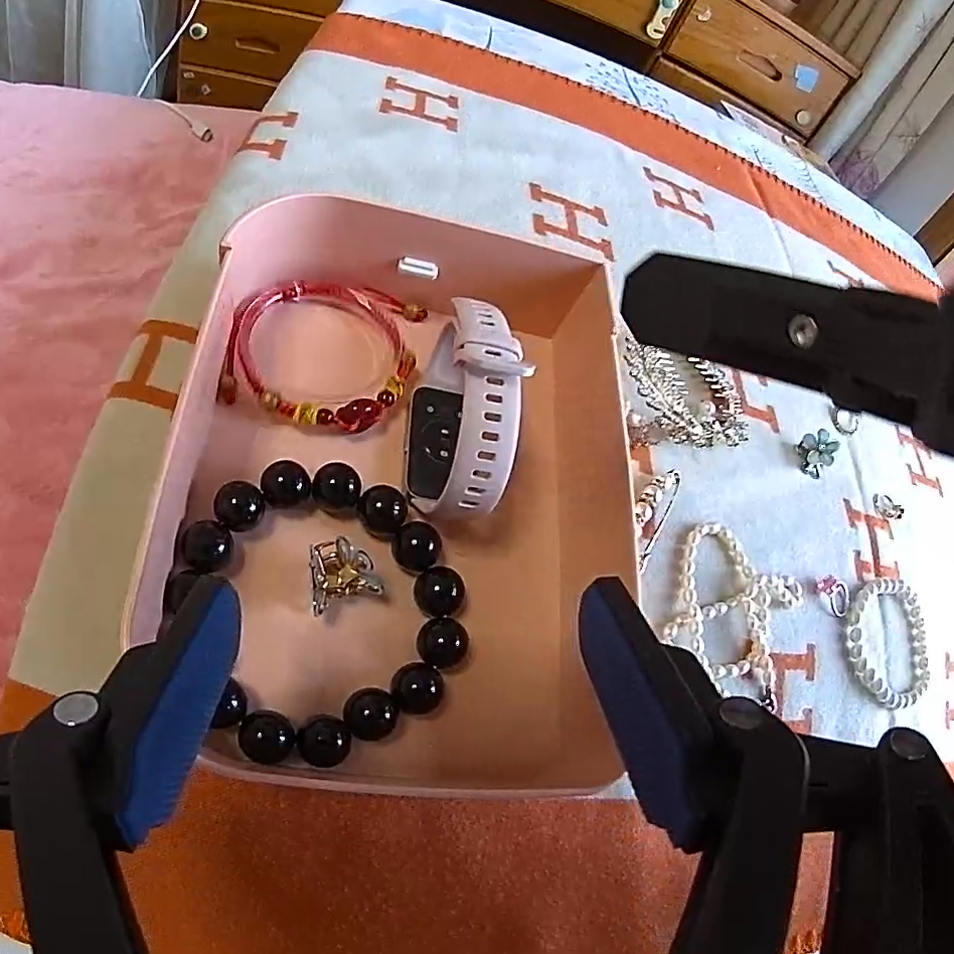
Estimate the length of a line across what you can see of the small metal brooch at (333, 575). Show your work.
True size ≈ 1.9 cm
Edge pixels: (310, 582), (374, 563)
Size in the image = √((374 - 310)² + (582 - 563)²) = 67 px
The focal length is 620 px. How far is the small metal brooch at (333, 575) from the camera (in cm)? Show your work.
Distance from the camera = focal length × true size / size in the image = 620 × 1.9 / 67 = 17.6 cm
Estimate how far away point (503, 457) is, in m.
0.161
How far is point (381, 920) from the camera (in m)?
0.136
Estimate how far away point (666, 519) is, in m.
0.224
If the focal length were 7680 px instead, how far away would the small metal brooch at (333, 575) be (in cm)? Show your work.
Distance from the camera = focal length × true size / size in the image = 7680 × 1.9 / 67 = 217.8 cm
